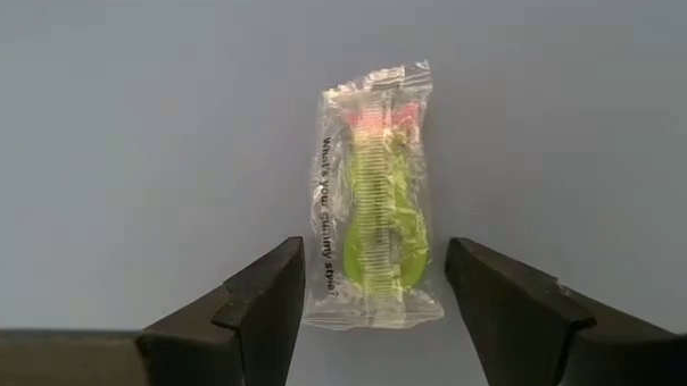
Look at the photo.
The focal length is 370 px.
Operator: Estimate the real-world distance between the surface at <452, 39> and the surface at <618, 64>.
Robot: The estimated distance from the surface at <618, 64> to the surface at <452, 39> is 4.9cm.
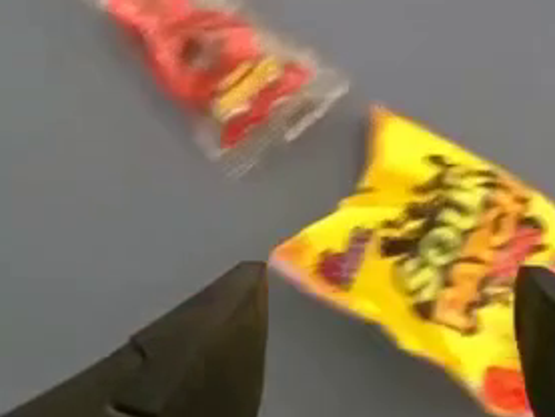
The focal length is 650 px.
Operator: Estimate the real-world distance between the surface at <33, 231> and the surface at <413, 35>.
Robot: The estimated distance from the surface at <413, 35> to the surface at <33, 231> is 10.8cm.
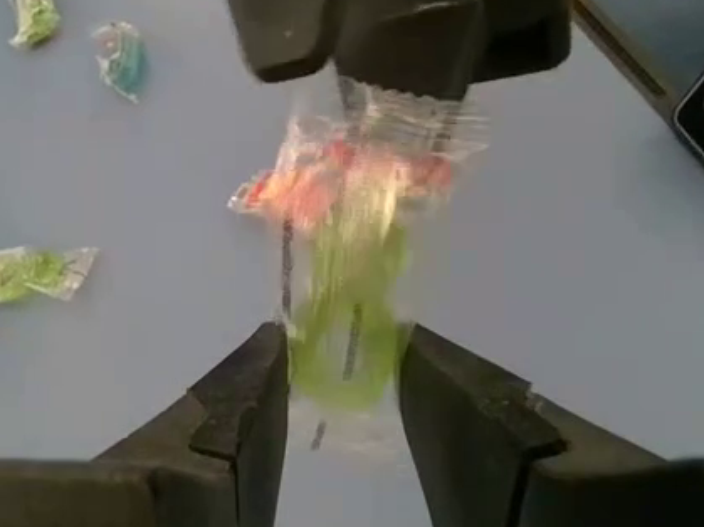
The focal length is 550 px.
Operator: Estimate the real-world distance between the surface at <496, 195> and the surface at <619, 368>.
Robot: The estimated distance from the surface at <619, 368> to the surface at <496, 195> is 9.9cm.
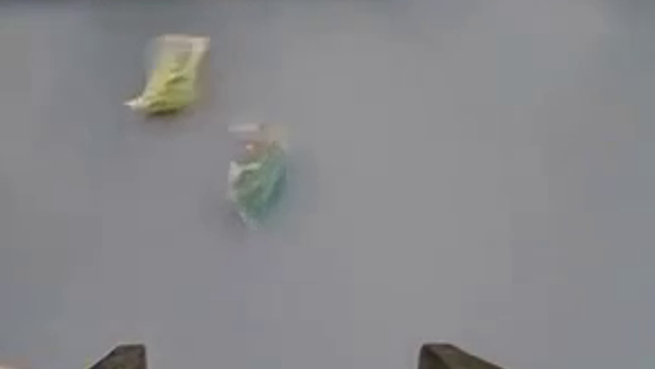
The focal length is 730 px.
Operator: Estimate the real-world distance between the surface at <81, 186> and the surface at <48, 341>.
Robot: The estimated distance from the surface at <48, 341> to the surface at <81, 186> is 9.7cm.
